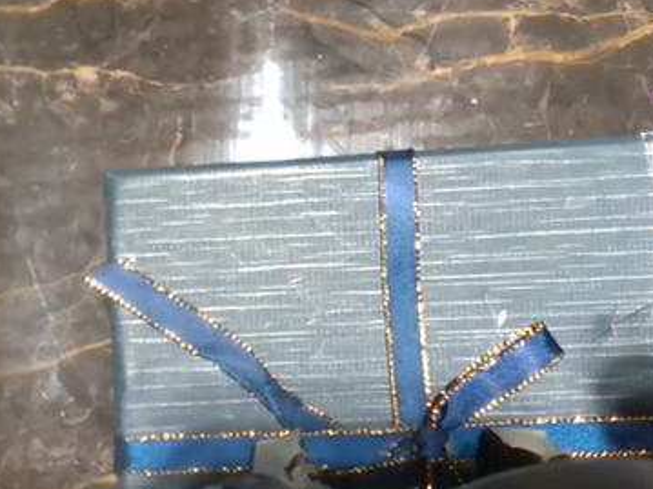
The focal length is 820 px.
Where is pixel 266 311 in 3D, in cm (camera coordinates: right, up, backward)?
(-1.5, -1.7, -21.2)

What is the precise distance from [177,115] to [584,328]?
0.427 ft

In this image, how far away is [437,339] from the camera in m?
0.215

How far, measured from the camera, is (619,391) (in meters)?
0.217

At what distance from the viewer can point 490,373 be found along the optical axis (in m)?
0.215

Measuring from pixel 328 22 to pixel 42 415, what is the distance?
0.146 meters

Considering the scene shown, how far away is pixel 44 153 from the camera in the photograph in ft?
0.798

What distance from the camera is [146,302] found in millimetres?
210

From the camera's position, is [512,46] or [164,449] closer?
[164,449]

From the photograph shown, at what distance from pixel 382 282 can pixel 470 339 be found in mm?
27

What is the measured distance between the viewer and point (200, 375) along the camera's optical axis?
0.685 ft

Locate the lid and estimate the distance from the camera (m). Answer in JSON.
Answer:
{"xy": [277, 282], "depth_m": 0.213}

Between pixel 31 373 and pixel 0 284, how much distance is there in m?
0.028

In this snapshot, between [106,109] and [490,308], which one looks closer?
[490,308]

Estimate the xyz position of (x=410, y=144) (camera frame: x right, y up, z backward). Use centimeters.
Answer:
(2.5, 3.0, -25.3)

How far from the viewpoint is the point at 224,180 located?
215mm

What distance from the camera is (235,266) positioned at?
0.697ft

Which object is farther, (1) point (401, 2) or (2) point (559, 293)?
(1) point (401, 2)
